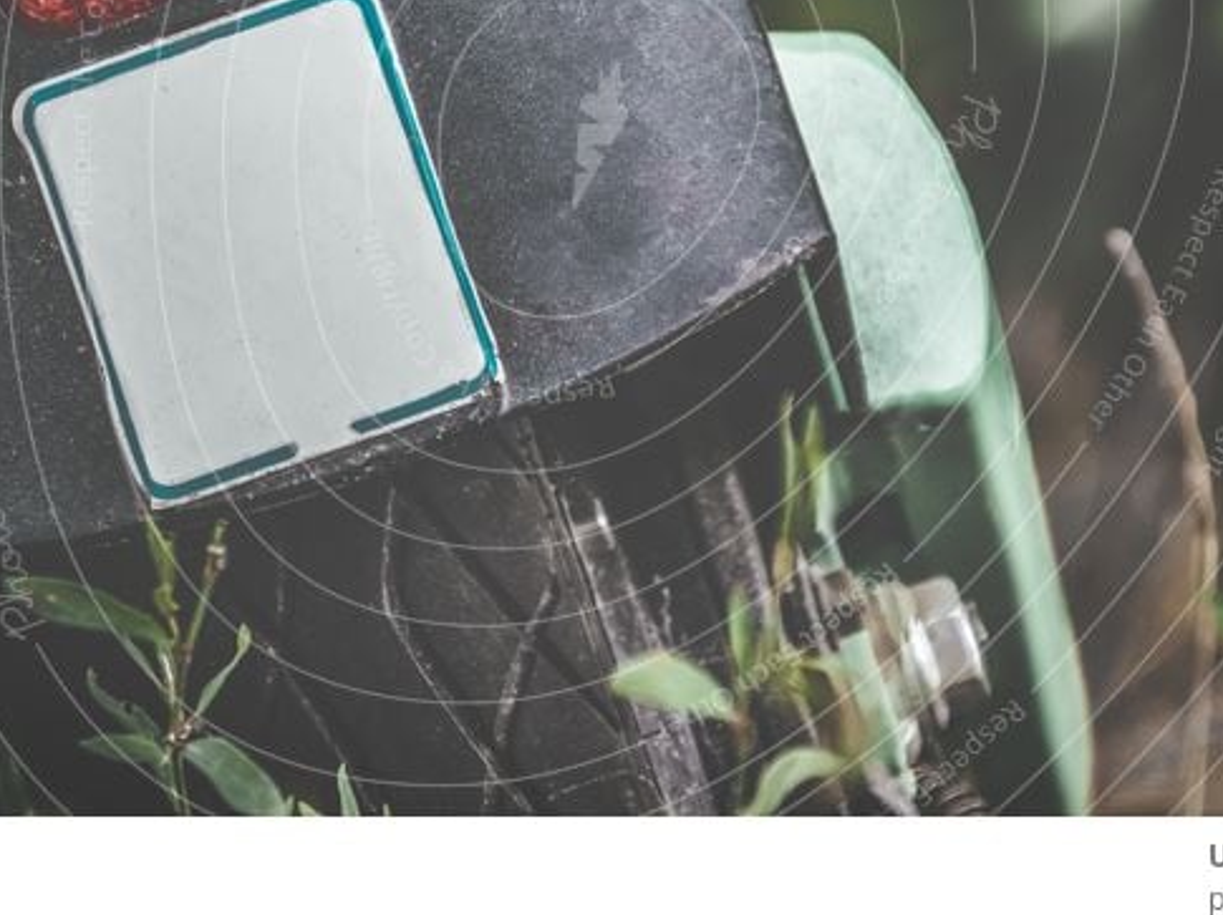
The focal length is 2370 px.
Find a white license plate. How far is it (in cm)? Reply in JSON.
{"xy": [258, 240], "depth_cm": 35.0}
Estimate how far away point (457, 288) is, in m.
0.350
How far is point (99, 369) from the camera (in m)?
0.349
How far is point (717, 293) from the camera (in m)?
0.353
